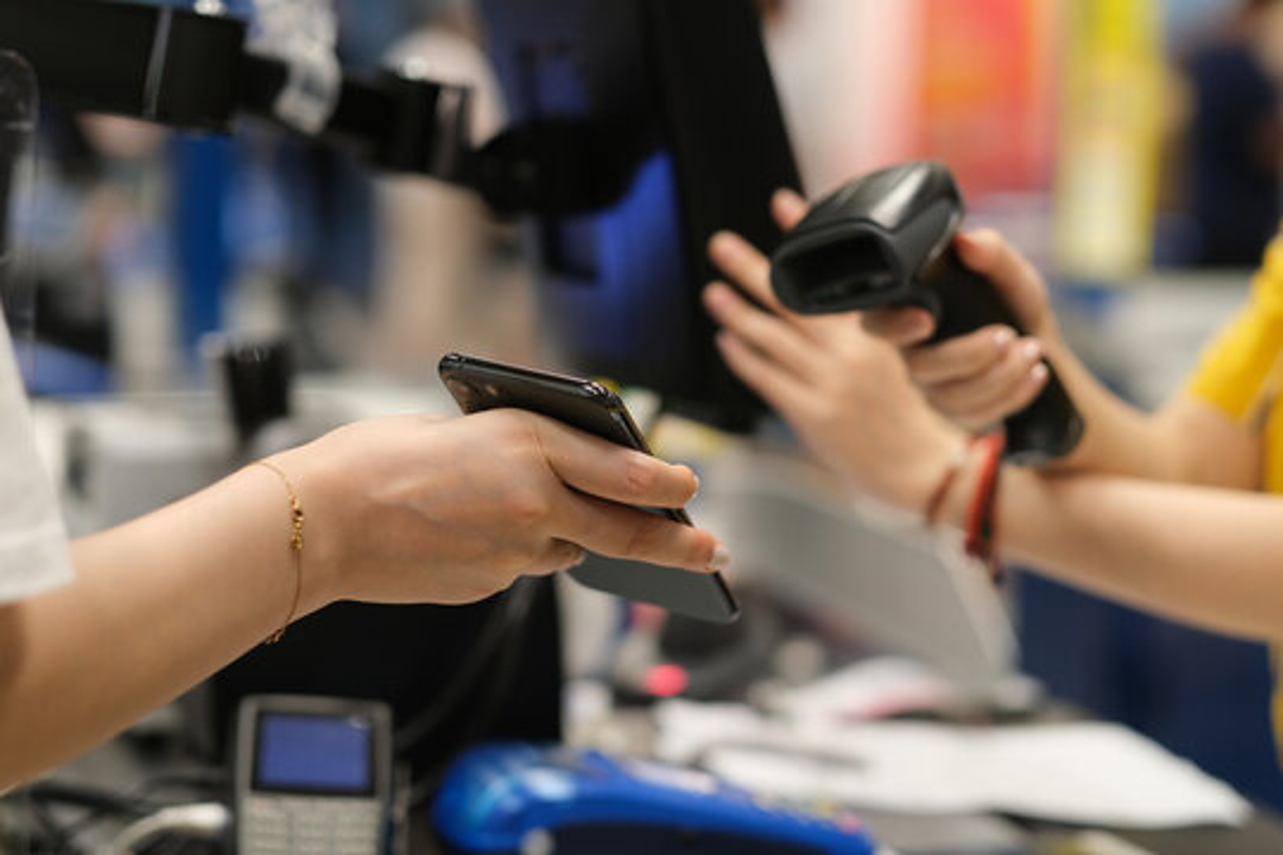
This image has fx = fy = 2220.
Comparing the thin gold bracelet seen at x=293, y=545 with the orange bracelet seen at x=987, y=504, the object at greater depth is the orange bracelet.
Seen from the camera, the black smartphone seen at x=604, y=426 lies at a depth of 75.9cm.
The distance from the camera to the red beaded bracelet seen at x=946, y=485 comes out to 109.2cm.
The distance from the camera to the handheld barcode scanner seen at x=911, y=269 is 91.3cm.
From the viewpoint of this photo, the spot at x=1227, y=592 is 100.5cm away.
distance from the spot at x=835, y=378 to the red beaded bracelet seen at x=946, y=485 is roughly 7.9cm
